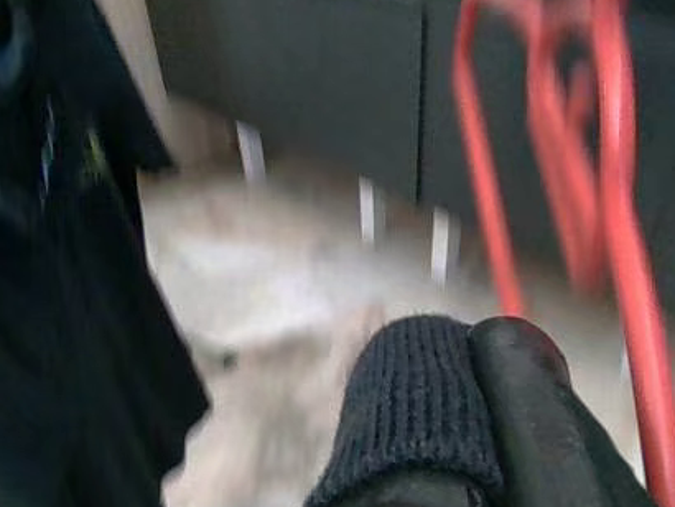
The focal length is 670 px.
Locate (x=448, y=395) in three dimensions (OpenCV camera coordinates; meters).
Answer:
(0.012, 0.015, 0.069)

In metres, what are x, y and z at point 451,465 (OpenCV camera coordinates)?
(0.011, 0.020, 0.061)

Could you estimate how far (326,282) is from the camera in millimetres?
1326

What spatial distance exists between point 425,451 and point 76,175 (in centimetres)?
56.6

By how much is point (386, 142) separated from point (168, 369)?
543 millimetres

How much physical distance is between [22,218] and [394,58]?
641 millimetres

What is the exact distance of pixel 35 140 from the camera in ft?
1.72

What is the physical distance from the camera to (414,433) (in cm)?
6.3

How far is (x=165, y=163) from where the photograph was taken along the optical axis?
2.109 feet

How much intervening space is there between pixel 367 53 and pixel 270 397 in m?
0.57

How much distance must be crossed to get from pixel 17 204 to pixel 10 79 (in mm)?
97

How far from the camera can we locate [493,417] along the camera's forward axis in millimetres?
68

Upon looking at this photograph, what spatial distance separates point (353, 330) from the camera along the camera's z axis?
1207mm

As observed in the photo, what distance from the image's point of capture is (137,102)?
58.8 cm

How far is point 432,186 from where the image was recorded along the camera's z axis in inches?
42.17

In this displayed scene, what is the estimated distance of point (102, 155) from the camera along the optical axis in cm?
60.0

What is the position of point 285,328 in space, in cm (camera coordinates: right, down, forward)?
(-9.5, 13.9, 122.0)
